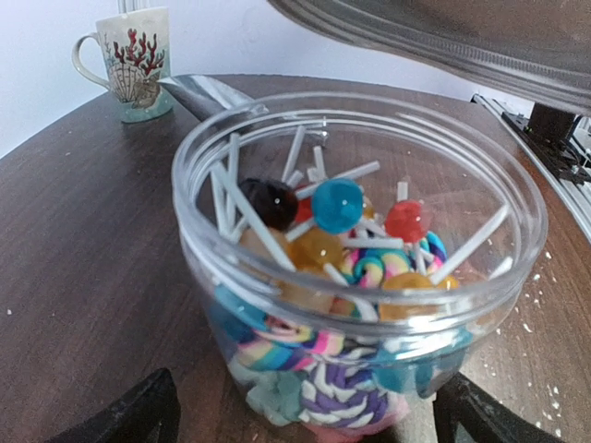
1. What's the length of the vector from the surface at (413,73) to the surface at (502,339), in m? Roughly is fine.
0.53 m
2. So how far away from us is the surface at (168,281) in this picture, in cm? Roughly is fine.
16 cm
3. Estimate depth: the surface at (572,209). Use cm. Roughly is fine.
23 cm
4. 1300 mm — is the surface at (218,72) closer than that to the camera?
yes
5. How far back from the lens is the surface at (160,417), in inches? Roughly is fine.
3 in
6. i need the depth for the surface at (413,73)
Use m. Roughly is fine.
0.51 m
